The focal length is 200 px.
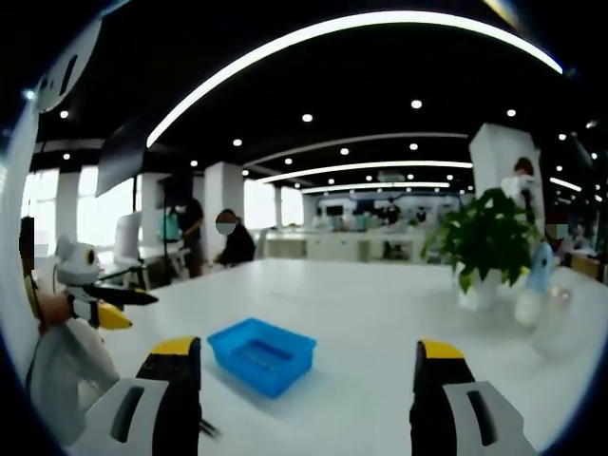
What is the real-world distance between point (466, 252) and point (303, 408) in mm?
480

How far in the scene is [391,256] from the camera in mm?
4228

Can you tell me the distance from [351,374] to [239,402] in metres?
0.186

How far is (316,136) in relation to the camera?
337.9 cm

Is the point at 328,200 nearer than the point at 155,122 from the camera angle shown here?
No

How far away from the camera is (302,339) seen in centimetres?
32.6

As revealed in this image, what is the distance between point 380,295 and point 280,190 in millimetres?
4697

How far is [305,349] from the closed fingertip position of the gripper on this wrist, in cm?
18.6

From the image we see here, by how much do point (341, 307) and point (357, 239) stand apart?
225.1 centimetres

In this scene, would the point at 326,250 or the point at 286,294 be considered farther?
the point at 326,250

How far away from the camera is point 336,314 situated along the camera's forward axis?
20.42 inches

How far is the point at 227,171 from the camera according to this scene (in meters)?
3.863

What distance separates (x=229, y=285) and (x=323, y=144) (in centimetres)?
351.5

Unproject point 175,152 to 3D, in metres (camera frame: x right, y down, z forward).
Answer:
(-2.595, -1.796, 3.052)

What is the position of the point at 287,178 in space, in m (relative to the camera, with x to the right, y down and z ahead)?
(-0.497, -1.669, 4.943)

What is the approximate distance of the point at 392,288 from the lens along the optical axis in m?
0.685

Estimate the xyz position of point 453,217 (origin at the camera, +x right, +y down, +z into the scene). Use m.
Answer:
(0.424, -0.076, 0.465)

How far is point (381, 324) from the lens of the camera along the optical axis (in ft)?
1.459

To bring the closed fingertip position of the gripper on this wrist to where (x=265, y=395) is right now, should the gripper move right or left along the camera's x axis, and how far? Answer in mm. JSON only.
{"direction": "left", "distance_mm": 67}

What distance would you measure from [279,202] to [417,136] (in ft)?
11.722

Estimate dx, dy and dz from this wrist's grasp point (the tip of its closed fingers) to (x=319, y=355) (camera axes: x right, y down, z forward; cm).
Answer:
(2.1, 15.5, 21.9)

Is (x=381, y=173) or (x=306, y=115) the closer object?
(x=306, y=115)

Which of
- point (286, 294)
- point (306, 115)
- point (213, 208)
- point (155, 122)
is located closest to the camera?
point (286, 294)

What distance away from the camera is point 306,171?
15.842 feet

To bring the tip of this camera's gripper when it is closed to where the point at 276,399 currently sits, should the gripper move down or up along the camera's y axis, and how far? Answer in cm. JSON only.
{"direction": "down", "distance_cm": 16.9}

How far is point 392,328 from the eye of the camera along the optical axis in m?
0.418

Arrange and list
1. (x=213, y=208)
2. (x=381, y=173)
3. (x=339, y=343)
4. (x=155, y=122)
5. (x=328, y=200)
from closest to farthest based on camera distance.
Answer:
(x=339, y=343), (x=155, y=122), (x=213, y=208), (x=381, y=173), (x=328, y=200)
